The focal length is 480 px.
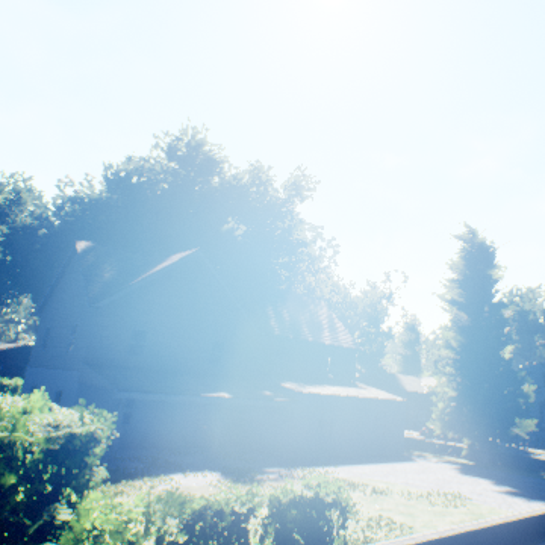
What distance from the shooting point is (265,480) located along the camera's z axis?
20.3m

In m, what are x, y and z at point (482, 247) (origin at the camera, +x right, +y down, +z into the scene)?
(14.73, -1.71, 32.25)

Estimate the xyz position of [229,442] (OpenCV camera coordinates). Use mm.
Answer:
(-2384, 10280, 31089)

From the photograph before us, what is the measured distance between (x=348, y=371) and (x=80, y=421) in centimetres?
3128

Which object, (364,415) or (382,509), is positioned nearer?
(382,509)

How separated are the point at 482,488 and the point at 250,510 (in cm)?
1726

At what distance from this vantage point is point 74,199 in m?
44.4

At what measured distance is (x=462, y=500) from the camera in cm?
1903

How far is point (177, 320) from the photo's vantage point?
29816 millimetres

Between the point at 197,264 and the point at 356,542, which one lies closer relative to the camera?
the point at 356,542

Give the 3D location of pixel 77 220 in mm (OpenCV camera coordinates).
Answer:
(-15893, -4486, 42520)

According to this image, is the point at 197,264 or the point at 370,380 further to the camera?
the point at 370,380

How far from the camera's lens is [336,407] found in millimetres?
29997

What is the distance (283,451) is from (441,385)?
38.1ft

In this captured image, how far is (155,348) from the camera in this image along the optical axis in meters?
28.8

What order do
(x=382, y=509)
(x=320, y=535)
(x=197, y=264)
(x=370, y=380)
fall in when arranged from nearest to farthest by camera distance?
(x=320, y=535) < (x=382, y=509) < (x=197, y=264) < (x=370, y=380)

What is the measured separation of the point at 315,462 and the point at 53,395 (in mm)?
14720

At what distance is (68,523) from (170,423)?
2153 cm

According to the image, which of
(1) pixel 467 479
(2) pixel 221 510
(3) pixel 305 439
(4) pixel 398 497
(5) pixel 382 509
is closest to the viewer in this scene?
(2) pixel 221 510

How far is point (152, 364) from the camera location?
94.0 ft

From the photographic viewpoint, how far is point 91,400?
26580 mm

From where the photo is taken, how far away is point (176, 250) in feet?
162

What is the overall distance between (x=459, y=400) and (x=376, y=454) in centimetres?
632
